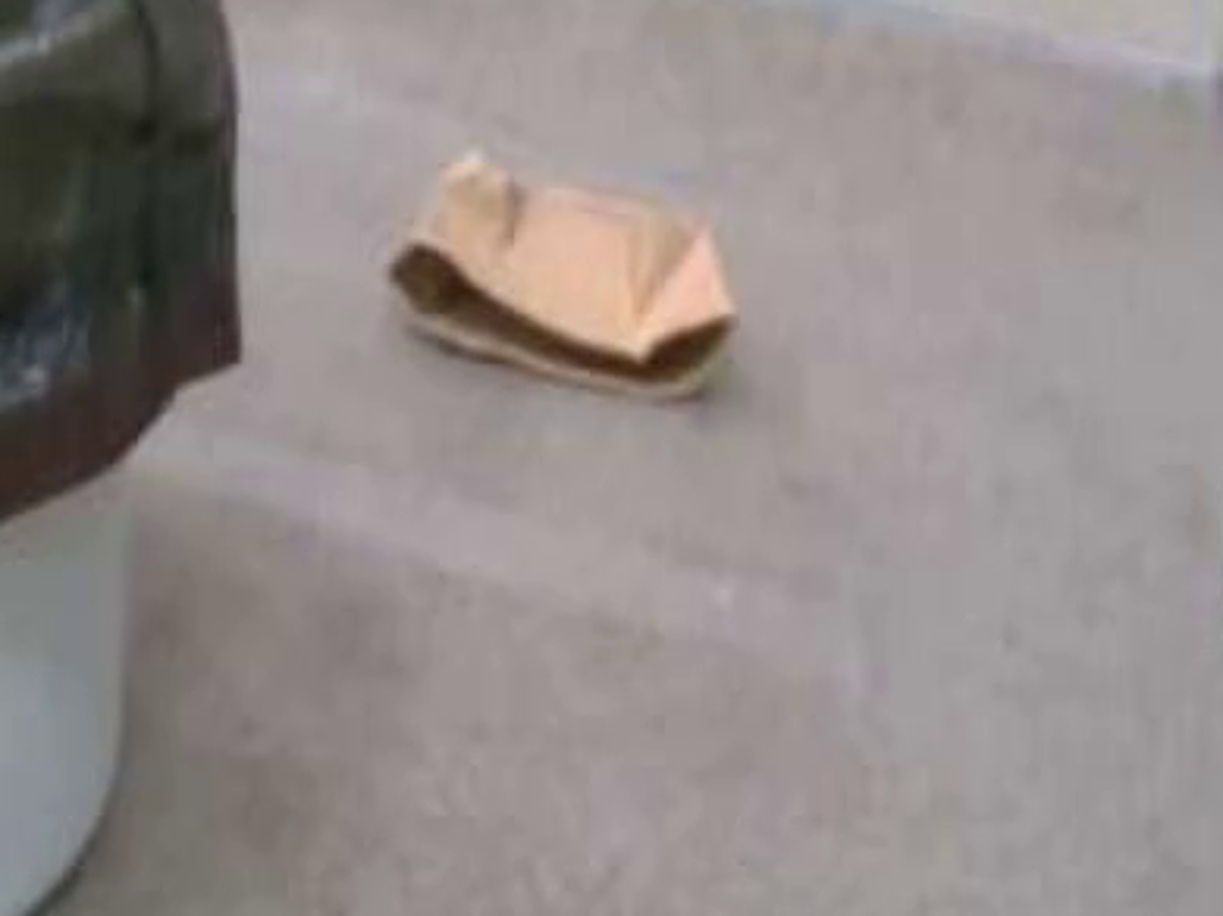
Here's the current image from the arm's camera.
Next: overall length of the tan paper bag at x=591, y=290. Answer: About 7.4 inches
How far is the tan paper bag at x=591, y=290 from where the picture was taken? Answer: About 34.7 inches
